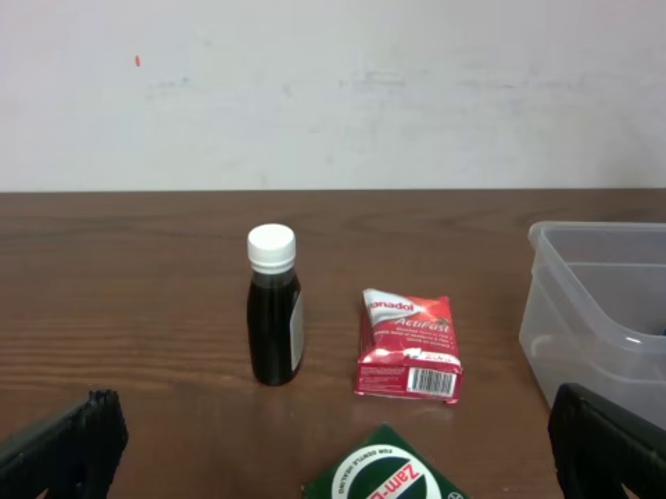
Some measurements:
> Pushing it away from the image centre, which direction does the container at (620, 272) go: right or left?
right
> Pulling the container at (620, 272) to centre it in the picture: is the trailing edge its left or right side?
right
